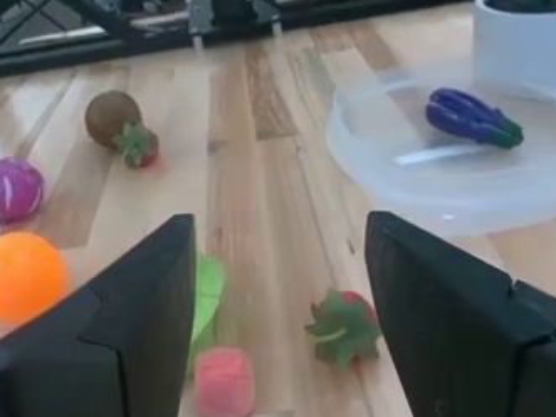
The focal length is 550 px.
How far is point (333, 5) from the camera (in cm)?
74.2
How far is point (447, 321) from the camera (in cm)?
7.4
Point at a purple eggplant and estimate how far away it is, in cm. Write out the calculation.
Position in the image: (461, 116)
Edge pixels: (427, 103), (523, 135)
Apparent size = sqrt((523 - 427)^2 + (135 - 103)^2) = 101 px
True size ≈ 7.1 cm
Distance = focal length * true size / apparent size = 550 * 7.1 / 101 = 38.7 cm
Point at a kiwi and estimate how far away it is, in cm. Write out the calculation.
Position in the image: (115, 111)
Edge pixels: (89, 135), (131, 99)
Apparent size = sqrt((131 - 89)^2 + (135 - 99)^2) = 55 px
True size ≈ 5.1 cm
Distance = focal length * true size / apparent size = 550 * 5.1 / 55 = 51.0 cm
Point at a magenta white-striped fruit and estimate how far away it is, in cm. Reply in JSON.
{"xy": [5, 180], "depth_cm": 40.8}
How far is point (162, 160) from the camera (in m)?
0.48
